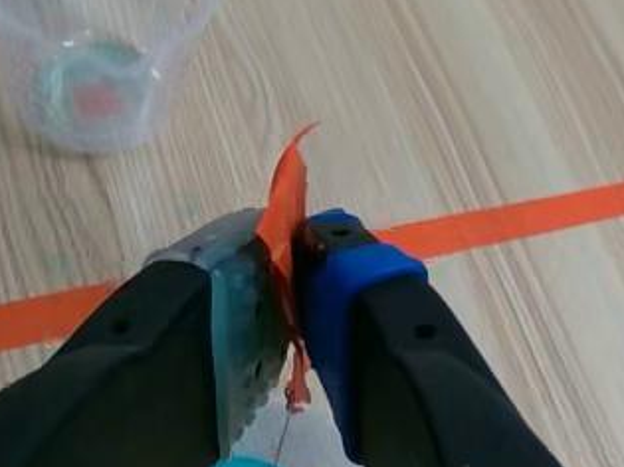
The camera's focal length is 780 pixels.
- Am I right that the point at column 203, row 410 is closer to the camera than the point at column 365, row 58, or not? Write 1 for yes and 0 for no.
- 1
- The point at column 365, row 58 is how far from the point at column 203, row 410?
- 13.8 inches.
- Range to the point at column 133, row 80?
- 11.5 inches.
- From where this photo was taken, how far away is the point at column 264, row 131?
- 15.5 inches.
